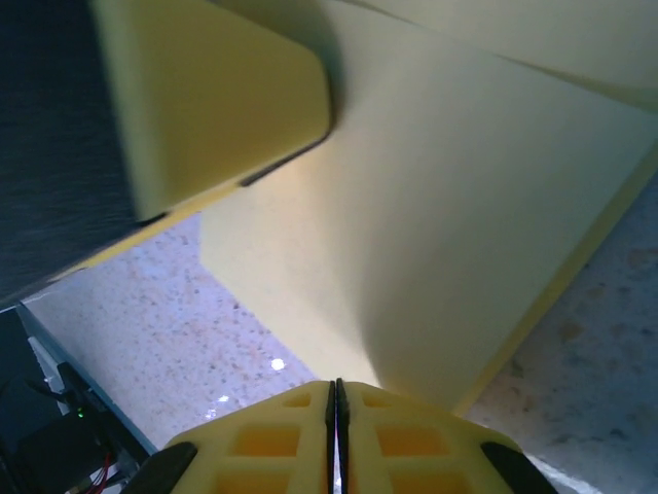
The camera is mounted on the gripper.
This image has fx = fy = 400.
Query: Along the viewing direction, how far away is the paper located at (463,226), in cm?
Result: 7.3 cm.
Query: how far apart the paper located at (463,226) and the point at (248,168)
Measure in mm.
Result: 39 mm.
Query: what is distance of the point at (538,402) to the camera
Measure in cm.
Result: 7.6 cm.
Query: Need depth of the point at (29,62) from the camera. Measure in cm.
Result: 5.2 cm.
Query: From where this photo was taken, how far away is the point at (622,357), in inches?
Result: 2.5 in.
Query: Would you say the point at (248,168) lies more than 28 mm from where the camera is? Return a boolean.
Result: True
